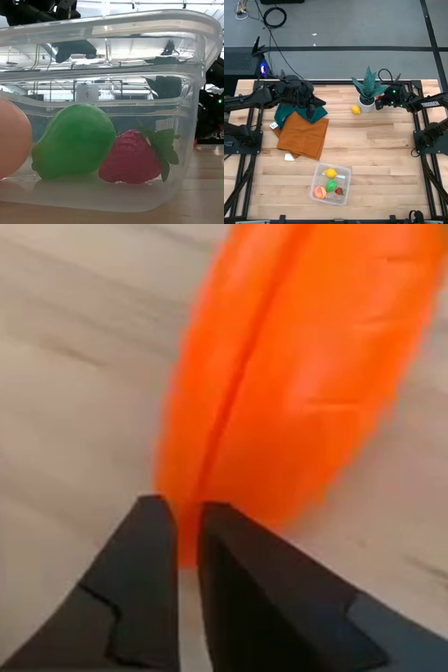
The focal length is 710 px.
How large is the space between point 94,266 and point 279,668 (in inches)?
4.53

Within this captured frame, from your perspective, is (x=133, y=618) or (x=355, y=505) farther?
(x=355, y=505)

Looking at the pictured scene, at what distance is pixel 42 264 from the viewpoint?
163mm

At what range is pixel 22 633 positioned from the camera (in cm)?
13.0

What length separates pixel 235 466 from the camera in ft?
0.38

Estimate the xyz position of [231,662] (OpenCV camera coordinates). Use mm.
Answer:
(0, 26, 88)

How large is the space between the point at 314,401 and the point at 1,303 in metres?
0.08

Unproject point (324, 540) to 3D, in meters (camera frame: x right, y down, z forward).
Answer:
(0.018, 0.017, 0.135)

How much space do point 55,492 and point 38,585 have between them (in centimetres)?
1.9

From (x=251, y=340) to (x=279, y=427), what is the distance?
0.048ft

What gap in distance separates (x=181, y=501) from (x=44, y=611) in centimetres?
3.9

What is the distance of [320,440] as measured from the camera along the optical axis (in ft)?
0.39

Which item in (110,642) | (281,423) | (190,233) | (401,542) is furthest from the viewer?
(190,233)

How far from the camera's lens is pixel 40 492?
0.14m

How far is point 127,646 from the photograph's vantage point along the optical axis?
63 millimetres

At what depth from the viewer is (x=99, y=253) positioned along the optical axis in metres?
0.16

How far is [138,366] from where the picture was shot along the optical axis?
0.15 metres

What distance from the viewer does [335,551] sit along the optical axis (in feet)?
0.44

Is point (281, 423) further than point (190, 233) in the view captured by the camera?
No

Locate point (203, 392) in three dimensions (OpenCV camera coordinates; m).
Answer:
(-0.004, -0.009, 0.115)

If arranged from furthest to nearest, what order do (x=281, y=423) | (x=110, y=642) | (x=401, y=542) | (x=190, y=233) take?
(x=190, y=233)
(x=401, y=542)
(x=281, y=423)
(x=110, y=642)

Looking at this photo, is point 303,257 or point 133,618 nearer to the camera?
point 133,618
